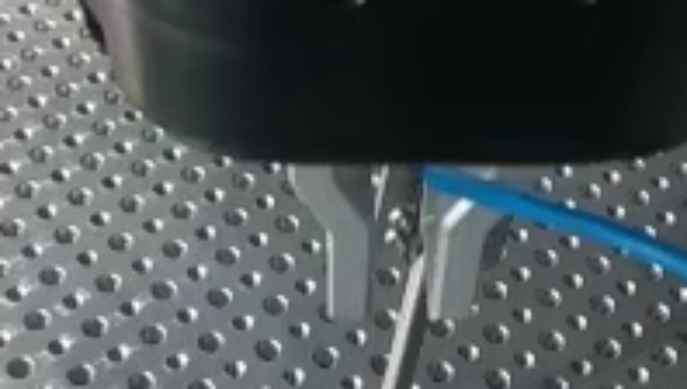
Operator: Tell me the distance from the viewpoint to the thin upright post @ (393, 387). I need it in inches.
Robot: The camera is 11.7 in from the thin upright post @ (393, 387).
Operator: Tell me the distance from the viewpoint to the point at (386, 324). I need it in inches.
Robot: The camera is 14.9 in from the point at (386, 324).
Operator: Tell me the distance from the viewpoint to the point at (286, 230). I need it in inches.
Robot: The camera is 15.9 in from the point at (286, 230).
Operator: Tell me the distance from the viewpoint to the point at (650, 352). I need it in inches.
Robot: The camera is 14.9 in from the point at (650, 352).
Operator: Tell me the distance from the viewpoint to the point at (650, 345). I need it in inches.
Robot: The camera is 15.0 in from the point at (650, 345).
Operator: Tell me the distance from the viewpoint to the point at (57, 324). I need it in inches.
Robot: The camera is 14.1 in from the point at (57, 324).
